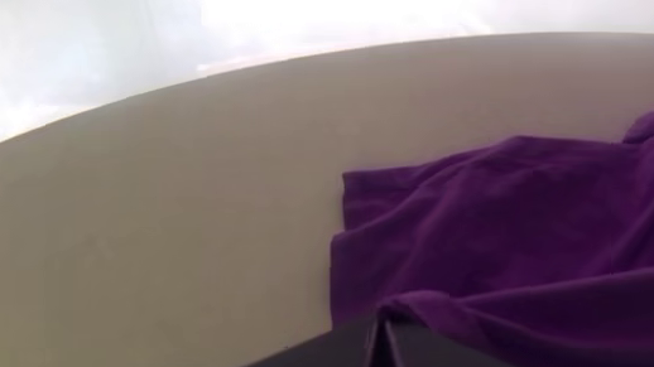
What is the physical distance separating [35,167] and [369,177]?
0.356m

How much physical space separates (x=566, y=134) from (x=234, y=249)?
34.8 centimetres

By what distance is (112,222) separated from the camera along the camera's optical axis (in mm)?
349

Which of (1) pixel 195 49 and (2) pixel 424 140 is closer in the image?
(2) pixel 424 140

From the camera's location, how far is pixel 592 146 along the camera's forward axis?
354 mm

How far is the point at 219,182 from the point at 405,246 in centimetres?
17.2

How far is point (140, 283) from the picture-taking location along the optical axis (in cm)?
31.1

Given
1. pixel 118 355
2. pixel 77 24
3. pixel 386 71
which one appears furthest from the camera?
pixel 77 24

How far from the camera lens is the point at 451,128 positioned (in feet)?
1.354

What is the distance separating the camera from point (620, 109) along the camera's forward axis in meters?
0.441

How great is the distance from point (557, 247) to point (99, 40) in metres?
0.698

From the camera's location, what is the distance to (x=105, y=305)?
0.298 metres

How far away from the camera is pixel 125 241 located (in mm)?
336

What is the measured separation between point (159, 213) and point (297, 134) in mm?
146

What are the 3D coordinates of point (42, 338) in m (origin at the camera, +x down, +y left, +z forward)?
(0.117, 0.232, 0.278)

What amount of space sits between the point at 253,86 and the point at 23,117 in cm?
51.4

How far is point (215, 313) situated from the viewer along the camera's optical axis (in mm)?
295

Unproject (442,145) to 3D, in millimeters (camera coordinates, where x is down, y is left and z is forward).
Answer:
(-36, -107, 397)

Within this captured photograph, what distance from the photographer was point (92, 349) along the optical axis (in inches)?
10.81

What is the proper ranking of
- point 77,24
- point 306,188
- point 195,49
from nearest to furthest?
point 306,188 < point 77,24 < point 195,49

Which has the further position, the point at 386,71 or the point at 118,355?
the point at 386,71

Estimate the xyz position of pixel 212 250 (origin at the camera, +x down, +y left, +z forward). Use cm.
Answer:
(5.1, 9.0, 32.9)

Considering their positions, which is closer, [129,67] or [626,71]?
[626,71]
